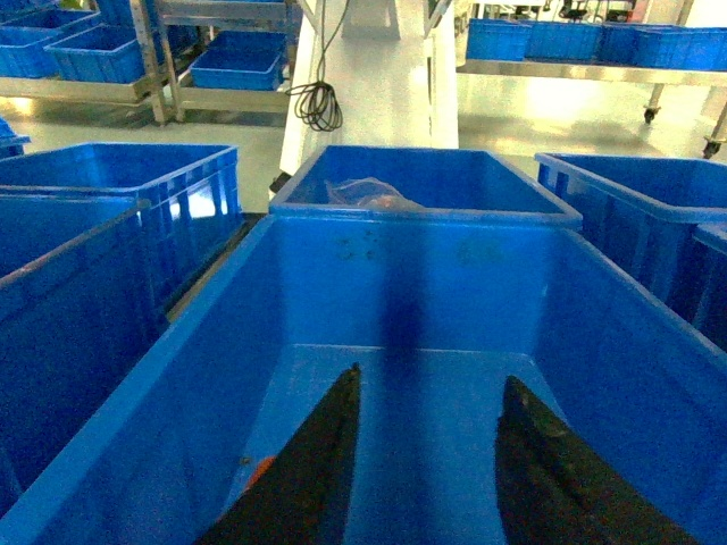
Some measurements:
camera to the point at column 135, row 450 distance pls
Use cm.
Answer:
20.4 centimeters.
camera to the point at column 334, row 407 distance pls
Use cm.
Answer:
8.5 centimeters.
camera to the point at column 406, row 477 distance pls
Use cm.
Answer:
37.5 centimeters.
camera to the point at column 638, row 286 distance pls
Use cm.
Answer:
34.8 centimeters.
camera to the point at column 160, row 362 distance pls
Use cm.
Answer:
23.4 centimeters.
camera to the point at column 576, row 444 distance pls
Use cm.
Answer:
7.6 centimeters.
